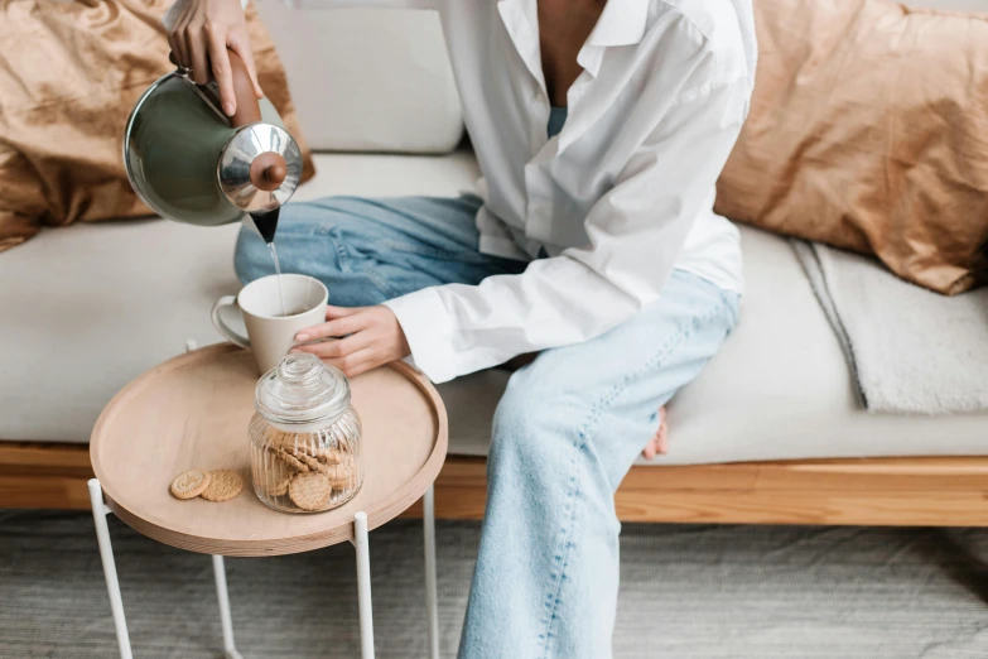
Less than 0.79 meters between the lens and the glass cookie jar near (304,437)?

no

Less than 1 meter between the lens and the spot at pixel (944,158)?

no

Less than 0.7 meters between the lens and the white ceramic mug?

no

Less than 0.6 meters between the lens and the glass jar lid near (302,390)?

no

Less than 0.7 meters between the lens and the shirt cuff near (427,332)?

no

